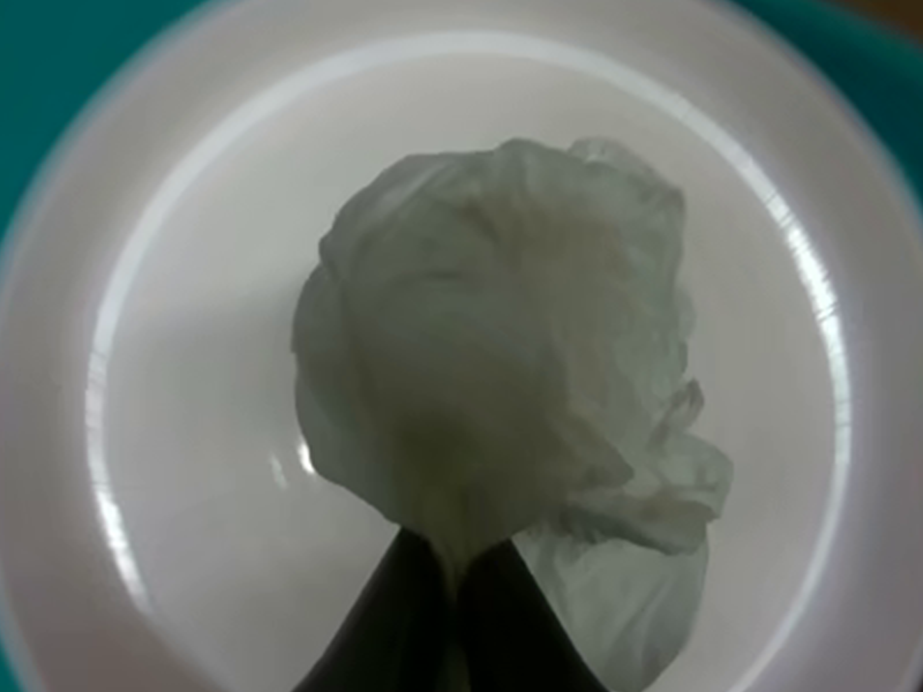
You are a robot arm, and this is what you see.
Along the tool axis, the pale round plate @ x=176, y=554 sits beyond the tool tip by 3 cm.
The TCP must translate sideways to align with the pale round plate, by 5 cm to the left.
